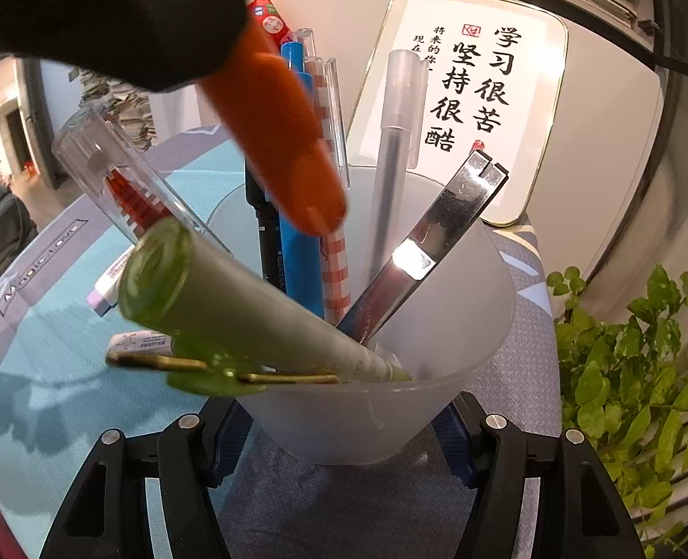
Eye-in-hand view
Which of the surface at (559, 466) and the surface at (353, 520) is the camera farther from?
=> The surface at (353, 520).
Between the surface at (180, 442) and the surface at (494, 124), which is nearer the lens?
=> The surface at (180, 442).
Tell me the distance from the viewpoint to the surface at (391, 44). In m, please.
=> 0.229m.
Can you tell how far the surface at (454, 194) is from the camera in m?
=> 0.064m.
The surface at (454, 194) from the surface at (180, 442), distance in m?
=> 0.096m.
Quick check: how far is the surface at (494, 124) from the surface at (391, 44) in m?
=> 0.140m.
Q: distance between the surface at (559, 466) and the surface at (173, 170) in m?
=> 0.433m.
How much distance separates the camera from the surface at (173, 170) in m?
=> 0.315m.
